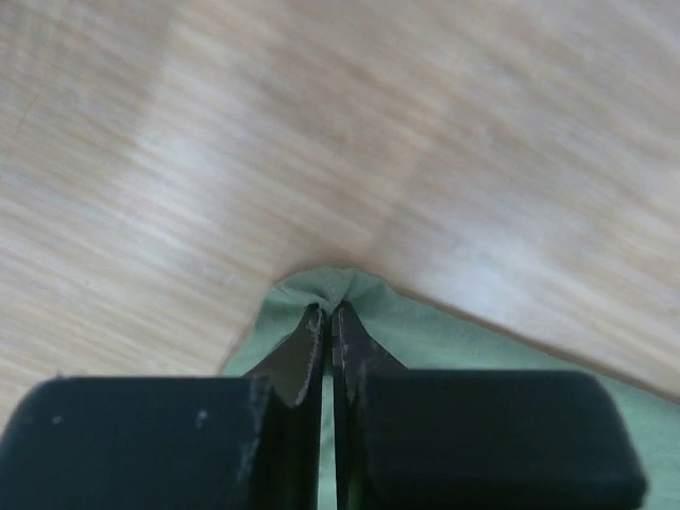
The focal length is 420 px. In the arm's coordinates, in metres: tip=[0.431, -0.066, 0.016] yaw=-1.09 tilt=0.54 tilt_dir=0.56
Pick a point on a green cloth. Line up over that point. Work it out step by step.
Green cloth: at (421, 335)
Spot straight below the gripper: (332, 304)
Gap right in the picture ≈ 0.033 m
Gap up in the picture ≈ -0.010 m
Picture right, in the arm's axes = (cos(yaw), sin(yaw)) = (cos(-1.09), sin(-1.09)) = (0.462, -0.887)
Picture up, in the arm's axes = (-sin(yaw), cos(yaw)) = (0.887, 0.462)
Move = gap right × picture right + gap up × picture up = 0.033 × (0.462, -0.887) + (-0.010) × (0.887, 0.462) = (0.006, -0.034) m
Goal = tip + move = (0.431, -0.066) + (0.006, -0.034) = (0.437, -0.100) m
Length of the move = √(0.006² + (-0.034)²) = 0.035 m
Lined up before moving (within 0.02 m)? 0.035 ≥ 0.02, so no
